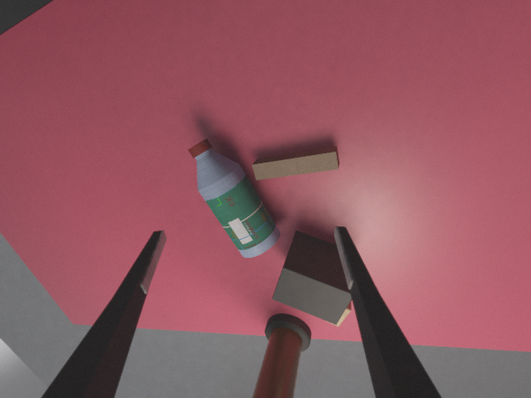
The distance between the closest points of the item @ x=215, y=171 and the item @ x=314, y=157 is 1.0 centimetres.
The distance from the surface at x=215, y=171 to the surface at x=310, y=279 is 18.7 centimetres.
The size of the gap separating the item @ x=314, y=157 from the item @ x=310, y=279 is 10.0 centimetres.
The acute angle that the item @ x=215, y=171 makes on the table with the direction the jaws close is 61°.
